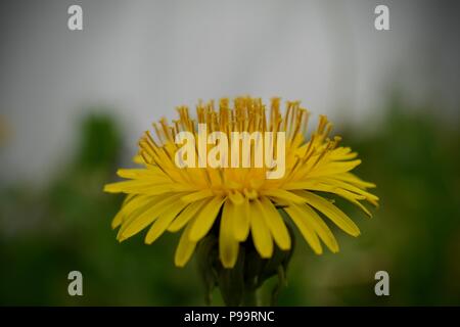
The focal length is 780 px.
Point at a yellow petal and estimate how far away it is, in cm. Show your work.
Pixel: (227, 237)
Endpoints: (227, 199), (228, 267)
Span in pixels = sqrt((228 - 227)^2 + (267 - 199)^2) = 68 px
Physical span ≈ 1.0 cm
Depth = focal length * physical span / span in pixels = 780 * 1.0 / 68 = 11.5 cm
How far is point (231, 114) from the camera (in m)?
0.133
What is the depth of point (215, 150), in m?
0.126
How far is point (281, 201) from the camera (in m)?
0.122
